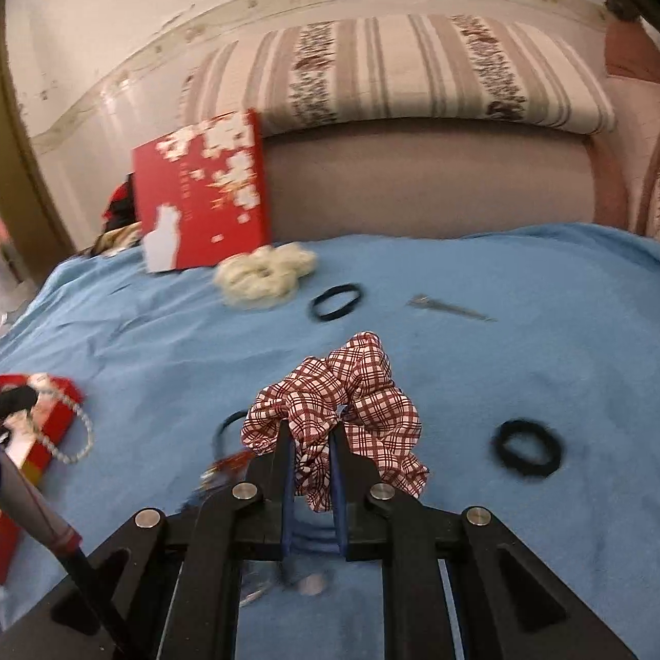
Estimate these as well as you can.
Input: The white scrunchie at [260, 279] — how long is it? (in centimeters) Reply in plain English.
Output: 11.5 cm, roughly.
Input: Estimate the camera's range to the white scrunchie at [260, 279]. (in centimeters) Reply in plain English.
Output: The camera is 35.1 cm from the white scrunchie at [260, 279].
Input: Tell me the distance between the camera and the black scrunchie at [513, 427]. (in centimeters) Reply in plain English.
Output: 17.8 cm.
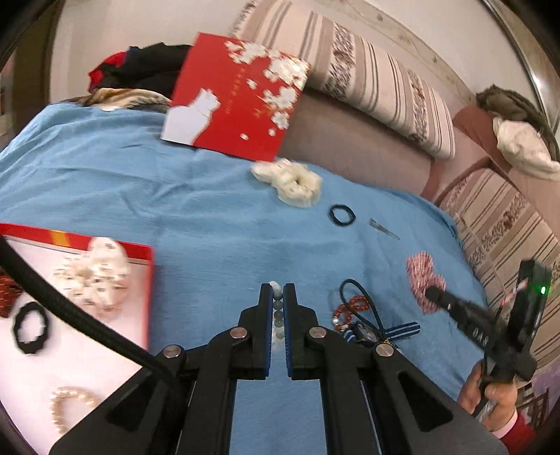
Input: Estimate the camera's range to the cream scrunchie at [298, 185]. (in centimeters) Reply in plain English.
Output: The camera is 35.8 cm from the cream scrunchie at [298, 185].
